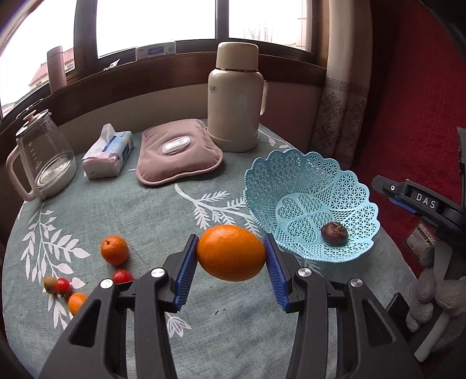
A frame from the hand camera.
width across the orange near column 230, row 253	42 mm
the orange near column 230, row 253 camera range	96 mm
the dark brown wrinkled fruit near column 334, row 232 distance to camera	212 mm
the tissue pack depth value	292 mm
